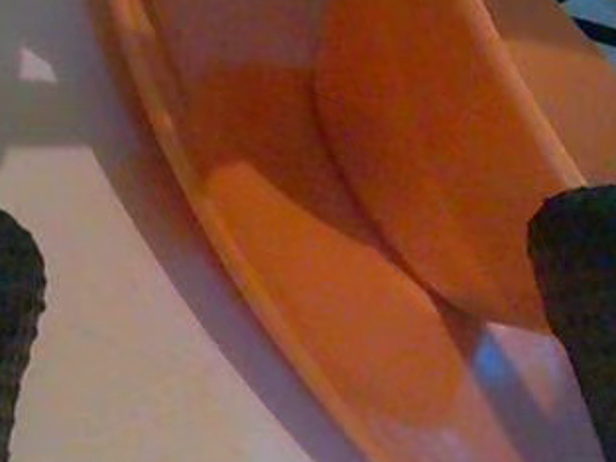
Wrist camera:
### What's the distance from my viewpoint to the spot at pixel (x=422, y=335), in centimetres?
17.4 cm

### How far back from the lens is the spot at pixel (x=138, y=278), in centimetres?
12.1 cm

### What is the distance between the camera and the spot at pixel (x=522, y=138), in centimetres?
12.9 cm

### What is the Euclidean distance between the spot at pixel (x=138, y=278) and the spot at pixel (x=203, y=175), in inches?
0.9 in

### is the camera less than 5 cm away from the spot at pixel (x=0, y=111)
No

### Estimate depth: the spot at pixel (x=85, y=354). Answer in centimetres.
10.7 cm

